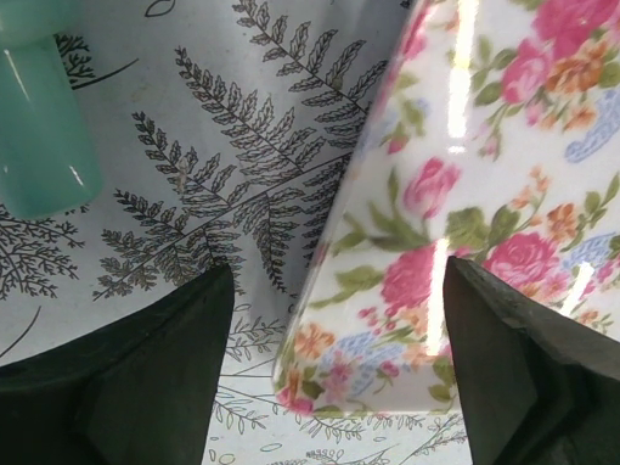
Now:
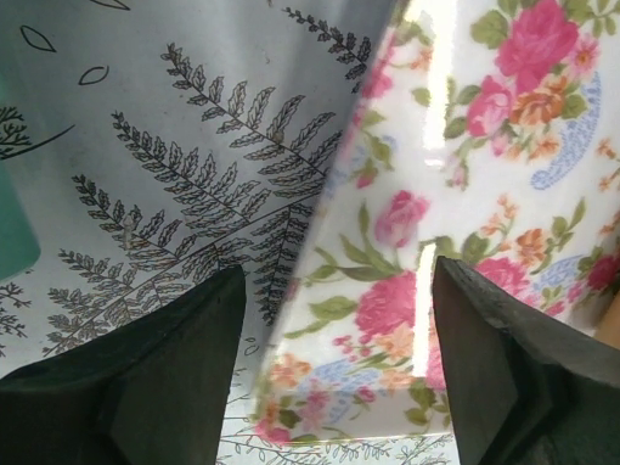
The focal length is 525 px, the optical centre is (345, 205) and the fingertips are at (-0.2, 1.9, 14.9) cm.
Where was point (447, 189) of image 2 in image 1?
[479, 158]
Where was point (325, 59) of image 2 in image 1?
[388, 2]
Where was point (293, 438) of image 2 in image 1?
[316, 409]
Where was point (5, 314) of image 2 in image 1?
[59, 254]
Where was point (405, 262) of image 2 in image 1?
[433, 233]
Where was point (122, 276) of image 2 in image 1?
[174, 221]
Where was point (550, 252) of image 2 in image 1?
[581, 229]
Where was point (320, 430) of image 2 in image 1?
[343, 402]
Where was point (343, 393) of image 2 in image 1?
[366, 367]
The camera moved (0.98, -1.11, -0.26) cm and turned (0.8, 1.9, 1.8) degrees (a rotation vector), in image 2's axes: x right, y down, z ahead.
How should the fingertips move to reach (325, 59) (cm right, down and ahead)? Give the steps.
Match in image 1: (388, 2)
Lens distortion: small
With the camera's turn undone = (388, 2) rotated by (-0.8, -1.9, -1.8) degrees = (364, 10)
Disparity in y = 10 - 59 = -49 px
Pixels from centre = 10 - 205 = -195 px
Depth = (focal length * move down - pixels from centre * move ahead) / disparity = (525 * (-1.11) - (-195) * (-0.26)) / (-49) = (-582.75 - 50.7) / (-49) = -633.45 / (-49) = 12.9 cm
Right of the camera = (x - centre x) * depth / focal length = (325 - 345) * 12.9 / 525 = -0.5 cm
Down from the camera = (y - centre y) * depth / focal length = (59 - 205) * 12.9 / 525 = -3.6 cm
From the fingertips = (right, down, depth) - fingertips = (-0.5, -3.6, 12.9) - (-0.2, 1.9, 14.9) = (-0.3, -5.5, -2.0) cm
Between the fingers? no
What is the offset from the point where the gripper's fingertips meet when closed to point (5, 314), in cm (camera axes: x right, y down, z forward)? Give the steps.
Match in image 1: (59, 254)
Lens distortion: small
With the camera's turn undone = (59, 254) rotated by (-0.8, -1.9, -1.8) degrees = (37, 272)
Disparity in y = 272 - 314 = -42 px
Pixels from centre = 272 - 205 = 67 px
Depth = (focal length * move down - pixels from centre * move ahead) / disparity = (525 * (-1.11) - 67 * (-0.26)) / (-42) = (-582.75 - (-17.42)) / (-42) = -565.33 / (-42) = 13.5 cm
Right of the camera ≈ -8.9 cm
Down from the camera ≈ 2.9 cm
From the fingertips = (right, down, depth) - fingertips = (-8.9, 2.9, 13.5) - (-0.2, 1.9, 14.9) = (-8.7, 1.0, -1.4) cm
Between the fingers? no
